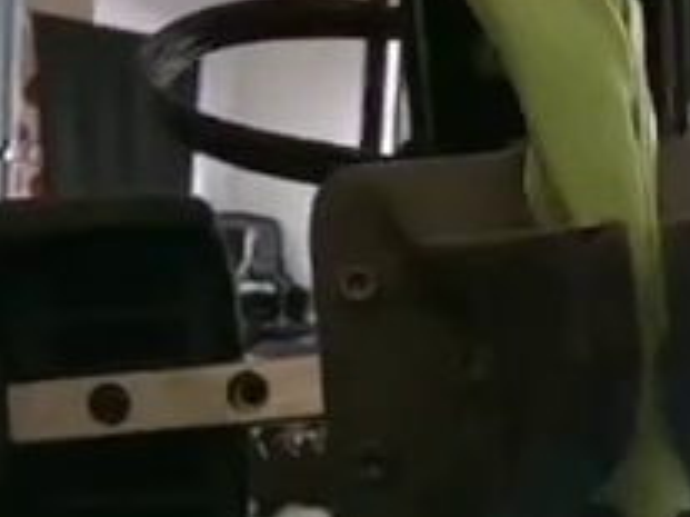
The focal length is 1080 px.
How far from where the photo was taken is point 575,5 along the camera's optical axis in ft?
0.404

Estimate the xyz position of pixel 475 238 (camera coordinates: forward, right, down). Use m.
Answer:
(0.139, 0.017, -0.003)

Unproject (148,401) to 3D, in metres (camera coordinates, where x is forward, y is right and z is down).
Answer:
(0.169, -0.028, 0.022)

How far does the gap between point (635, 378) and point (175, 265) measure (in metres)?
0.085

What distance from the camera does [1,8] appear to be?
57.0cm

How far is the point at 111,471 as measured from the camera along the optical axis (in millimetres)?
176

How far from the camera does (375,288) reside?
146 millimetres

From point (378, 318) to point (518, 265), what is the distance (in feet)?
0.086

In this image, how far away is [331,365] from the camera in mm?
148

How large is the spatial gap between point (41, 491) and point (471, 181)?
0.084 metres

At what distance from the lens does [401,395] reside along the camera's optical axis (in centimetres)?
14.3

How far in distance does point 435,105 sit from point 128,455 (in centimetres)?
7.8

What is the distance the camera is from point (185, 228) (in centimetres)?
17.5

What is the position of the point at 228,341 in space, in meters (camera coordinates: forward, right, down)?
(0.177, -0.017, 0.014)

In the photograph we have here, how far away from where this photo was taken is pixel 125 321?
7.04 inches

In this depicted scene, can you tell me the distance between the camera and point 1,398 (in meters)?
0.172
